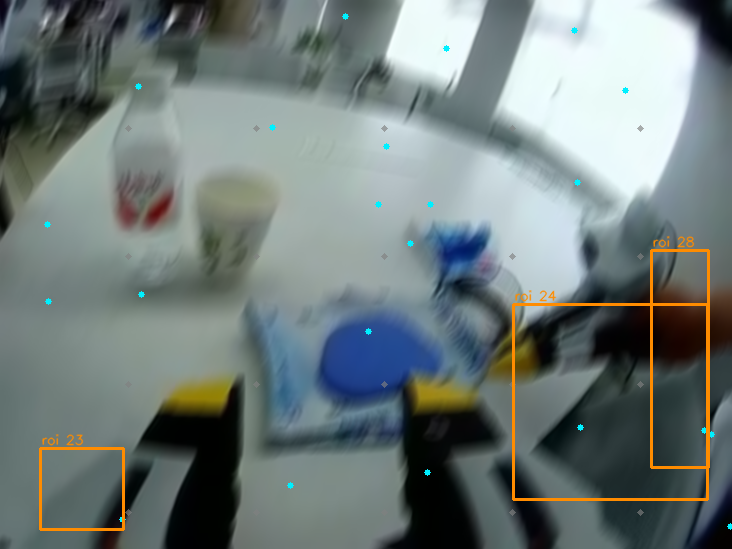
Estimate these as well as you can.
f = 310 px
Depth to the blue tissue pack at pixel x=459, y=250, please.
39.3 centimeters
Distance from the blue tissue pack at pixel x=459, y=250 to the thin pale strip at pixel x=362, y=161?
30.2 centimeters
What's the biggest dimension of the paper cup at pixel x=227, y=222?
9.9 centimeters
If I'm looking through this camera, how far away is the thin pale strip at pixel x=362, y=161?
61.2 centimeters
